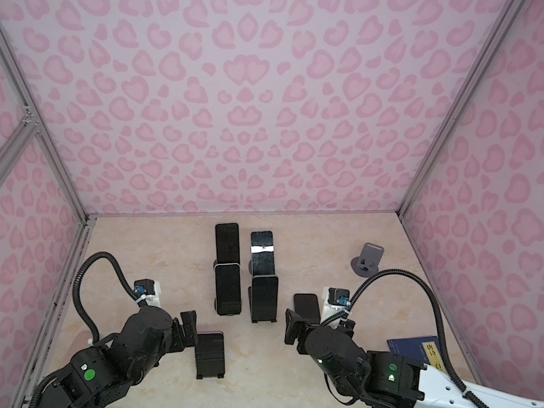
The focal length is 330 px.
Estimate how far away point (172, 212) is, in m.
1.253
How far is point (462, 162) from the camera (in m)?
0.964
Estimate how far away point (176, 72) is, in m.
0.888
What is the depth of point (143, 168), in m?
1.110
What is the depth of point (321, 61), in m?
0.874
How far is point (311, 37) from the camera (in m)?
0.835
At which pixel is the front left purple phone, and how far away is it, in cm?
(208, 350), 80.4 cm
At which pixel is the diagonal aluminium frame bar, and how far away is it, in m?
(26, 128), 0.892 m
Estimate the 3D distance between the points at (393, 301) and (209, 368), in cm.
59.3
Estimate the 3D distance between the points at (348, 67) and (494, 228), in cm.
56.7
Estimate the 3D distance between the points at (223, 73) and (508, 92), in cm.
70.2
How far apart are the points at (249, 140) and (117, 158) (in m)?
0.426
